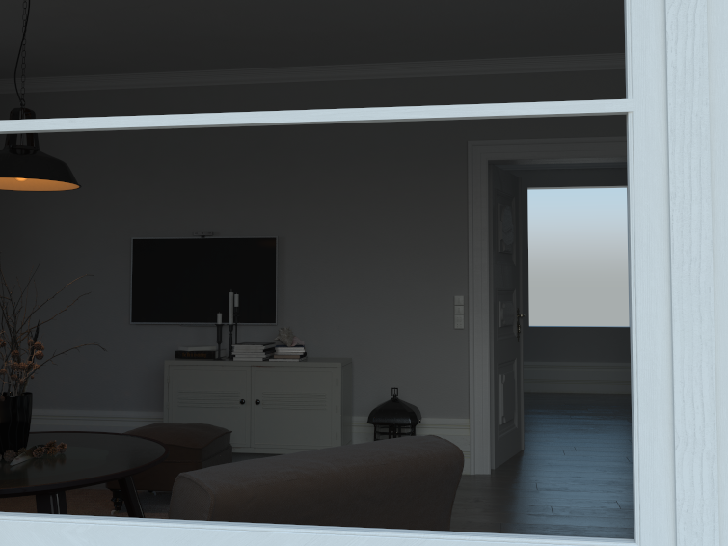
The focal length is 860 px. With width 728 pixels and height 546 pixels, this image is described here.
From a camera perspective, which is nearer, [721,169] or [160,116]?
[721,169]

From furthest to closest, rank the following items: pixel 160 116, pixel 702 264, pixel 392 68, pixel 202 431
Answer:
pixel 392 68 > pixel 202 431 > pixel 160 116 > pixel 702 264

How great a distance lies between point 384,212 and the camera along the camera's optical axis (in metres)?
5.80

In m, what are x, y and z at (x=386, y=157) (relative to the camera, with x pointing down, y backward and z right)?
(-0.79, -5.81, 0.15)

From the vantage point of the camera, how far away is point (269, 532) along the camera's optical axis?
125 cm

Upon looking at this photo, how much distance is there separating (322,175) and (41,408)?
2.62m

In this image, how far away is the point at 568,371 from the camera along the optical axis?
10091mm

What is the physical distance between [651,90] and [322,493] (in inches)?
49.6

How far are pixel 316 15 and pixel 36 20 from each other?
5.28ft

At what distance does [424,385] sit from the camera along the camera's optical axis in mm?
5738

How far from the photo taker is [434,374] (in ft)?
18.8

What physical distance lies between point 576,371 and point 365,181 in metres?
5.23

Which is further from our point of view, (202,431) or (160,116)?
(202,431)

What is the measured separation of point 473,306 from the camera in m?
5.66

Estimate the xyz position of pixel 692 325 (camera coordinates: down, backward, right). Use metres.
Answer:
(0.07, -1.15, 0.44)

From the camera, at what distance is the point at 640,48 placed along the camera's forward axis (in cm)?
117

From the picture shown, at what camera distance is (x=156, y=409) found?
19.8ft

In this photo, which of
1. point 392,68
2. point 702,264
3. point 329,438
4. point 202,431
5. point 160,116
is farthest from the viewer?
point 392,68

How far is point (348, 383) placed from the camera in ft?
18.2

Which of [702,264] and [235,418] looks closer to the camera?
[702,264]

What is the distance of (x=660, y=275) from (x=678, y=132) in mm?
196

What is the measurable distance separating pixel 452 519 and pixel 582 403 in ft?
16.2

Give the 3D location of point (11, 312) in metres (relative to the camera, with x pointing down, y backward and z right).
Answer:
(0.28, -6.23, -2.56)
